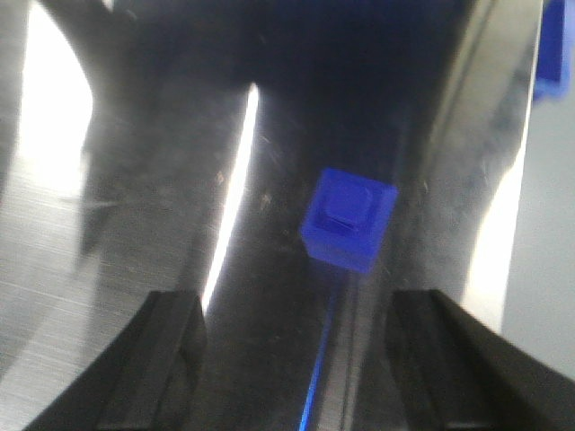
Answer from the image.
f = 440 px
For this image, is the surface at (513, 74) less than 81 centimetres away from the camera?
Yes
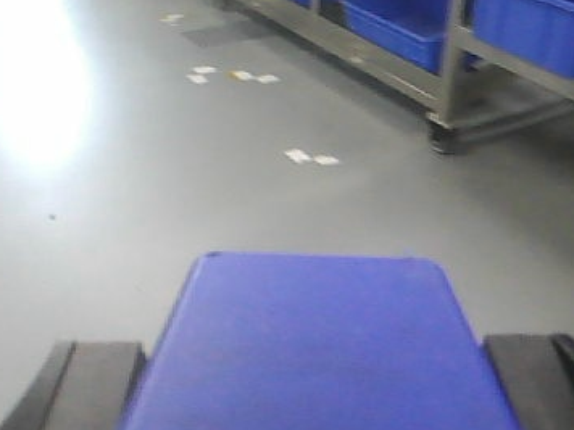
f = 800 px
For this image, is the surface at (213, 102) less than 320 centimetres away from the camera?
Yes
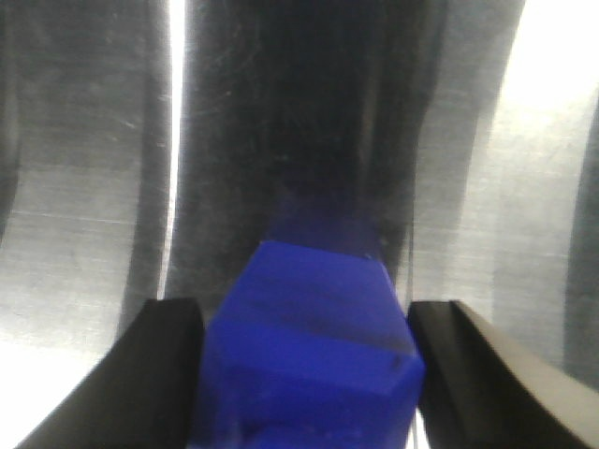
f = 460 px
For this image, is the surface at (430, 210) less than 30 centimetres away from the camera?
Yes
